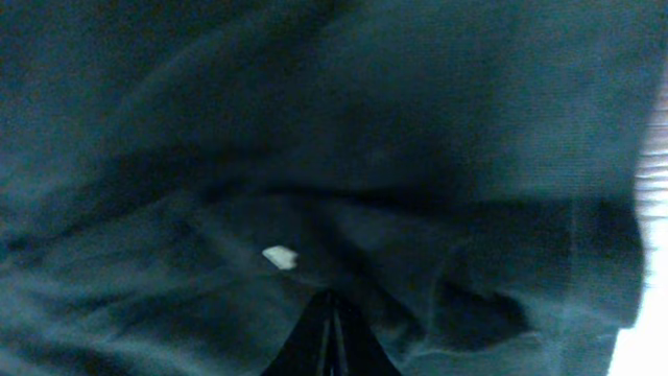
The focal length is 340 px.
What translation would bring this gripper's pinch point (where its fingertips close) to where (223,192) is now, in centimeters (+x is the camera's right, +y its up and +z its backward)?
(-3.3, 3.3, -1.0)

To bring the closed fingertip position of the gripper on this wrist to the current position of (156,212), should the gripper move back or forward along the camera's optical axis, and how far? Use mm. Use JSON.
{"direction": "forward", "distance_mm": 18}

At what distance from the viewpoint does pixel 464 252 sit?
8.5 centimetres

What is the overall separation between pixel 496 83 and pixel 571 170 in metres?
0.027

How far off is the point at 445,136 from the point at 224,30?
0.065 meters

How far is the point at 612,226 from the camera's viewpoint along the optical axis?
0.075 m

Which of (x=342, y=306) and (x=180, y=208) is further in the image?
(x=180, y=208)

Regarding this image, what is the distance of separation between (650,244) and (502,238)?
28 mm

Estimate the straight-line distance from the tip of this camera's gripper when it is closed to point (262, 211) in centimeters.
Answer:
3.5

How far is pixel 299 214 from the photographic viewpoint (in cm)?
9.6

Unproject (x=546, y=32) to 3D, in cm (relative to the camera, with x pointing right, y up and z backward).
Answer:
(4.4, 3.2, -6.9)

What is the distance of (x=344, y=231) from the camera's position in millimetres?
92

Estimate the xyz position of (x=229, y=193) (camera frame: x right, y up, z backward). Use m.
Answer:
(-0.031, -0.002, -0.104)

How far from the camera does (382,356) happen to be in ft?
0.196

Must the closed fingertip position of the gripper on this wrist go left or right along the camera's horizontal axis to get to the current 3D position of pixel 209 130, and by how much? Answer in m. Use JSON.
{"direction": "left", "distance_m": 0.036}

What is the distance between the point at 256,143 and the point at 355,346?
0.061m

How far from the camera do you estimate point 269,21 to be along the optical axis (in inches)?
3.42

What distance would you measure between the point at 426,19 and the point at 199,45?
61mm

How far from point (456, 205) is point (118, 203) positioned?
110mm

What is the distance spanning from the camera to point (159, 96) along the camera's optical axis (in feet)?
0.338

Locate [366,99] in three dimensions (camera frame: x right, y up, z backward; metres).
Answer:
(0.009, 0.022, -0.086)

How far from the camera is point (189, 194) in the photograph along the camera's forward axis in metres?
0.108

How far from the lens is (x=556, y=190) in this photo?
0.079 m

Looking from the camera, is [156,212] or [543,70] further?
[156,212]

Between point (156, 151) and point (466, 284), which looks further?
point (156, 151)
